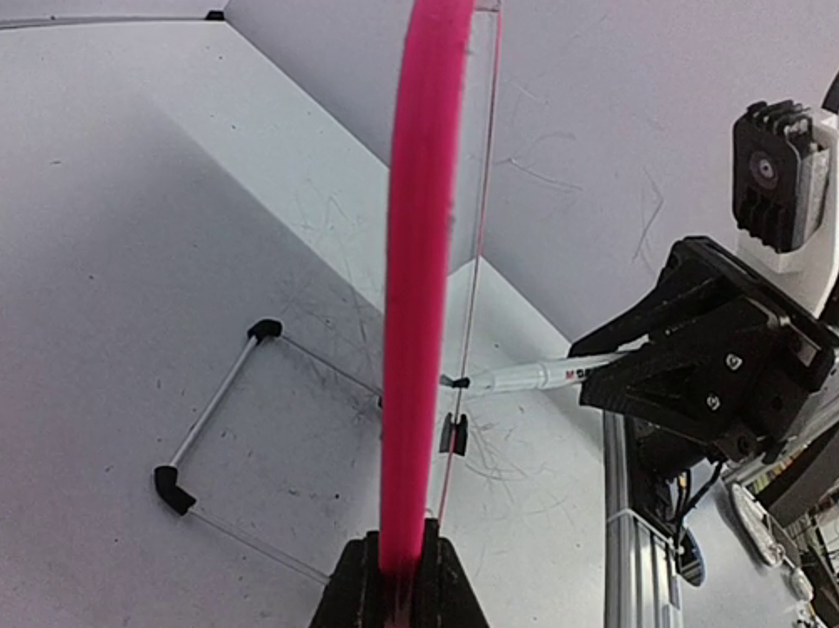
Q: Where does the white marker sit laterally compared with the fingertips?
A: right by 5.1 cm
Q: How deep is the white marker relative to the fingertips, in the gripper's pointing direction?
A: ~9.9 cm
